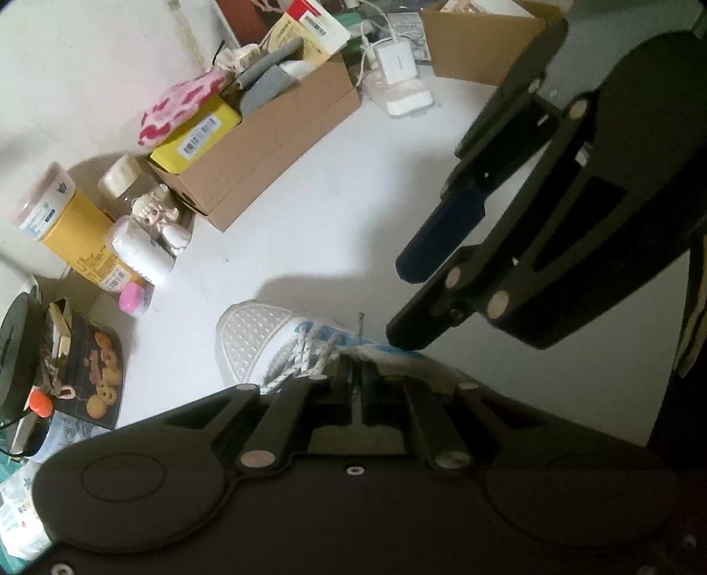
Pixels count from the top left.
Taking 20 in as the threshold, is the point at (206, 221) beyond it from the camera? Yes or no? no
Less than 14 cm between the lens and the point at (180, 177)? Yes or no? no
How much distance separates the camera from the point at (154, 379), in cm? Close to 30.1 cm.
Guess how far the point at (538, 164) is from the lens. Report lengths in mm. 72 mm, roughly.
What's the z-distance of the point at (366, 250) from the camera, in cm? Close to 30.5 cm.
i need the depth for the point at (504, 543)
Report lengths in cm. Roughly 3.4 cm.
